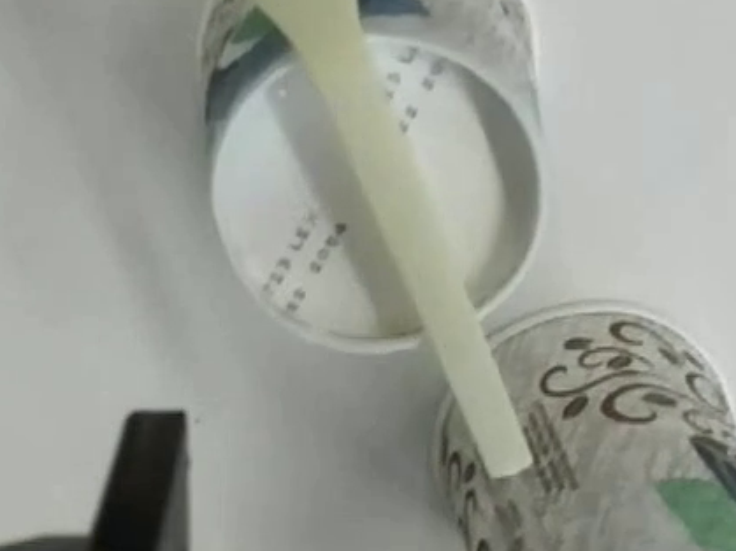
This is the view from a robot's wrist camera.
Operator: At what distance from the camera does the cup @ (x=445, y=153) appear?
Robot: about 0.231 m
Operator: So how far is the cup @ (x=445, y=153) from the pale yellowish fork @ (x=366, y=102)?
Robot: about 0.018 m
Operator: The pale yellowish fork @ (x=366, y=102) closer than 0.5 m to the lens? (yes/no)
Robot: yes
